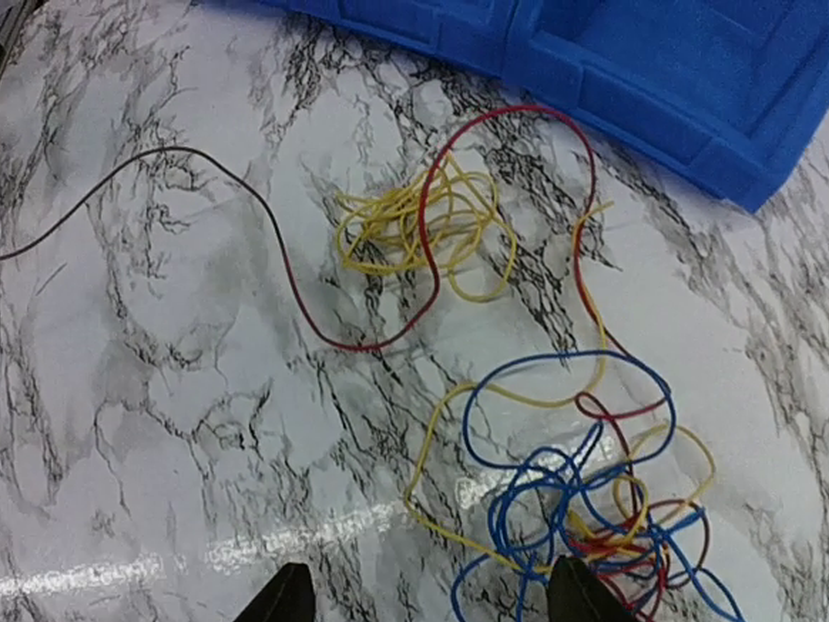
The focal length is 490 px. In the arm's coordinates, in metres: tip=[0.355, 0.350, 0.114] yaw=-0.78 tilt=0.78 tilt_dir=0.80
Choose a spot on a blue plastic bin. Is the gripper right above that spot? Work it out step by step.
Blue plastic bin: at (720, 88)
Spot straight below the gripper: (434, 543)
Error right in the image ≈ 0.199 m
Error up in the image ≈ 0.261 m
Image right, in the arm's axes = (cos(yaw), sin(yaw)) = (cos(-0.78), sin(-0.78)) = (0.711, -0.703)
Image up, in the arm's axes = (-sin(yaw), cos(yaw)) = (0.703, 0.711)
Move = error right × image right + error up × image up = 0.199 × (0.711, -0.703) + 0.261 × (0.703, 0.711) = (0.325, 0.046) m
Target = tip + move = (0.355, 0.350) + (0.325, 0.046) = (0.680, 0.396) m
Length of the move = √(0.325² + 0.046²) = 0.328 m
Lined up (within 0.02 m)? 0.328 ≥ 0.02, so no
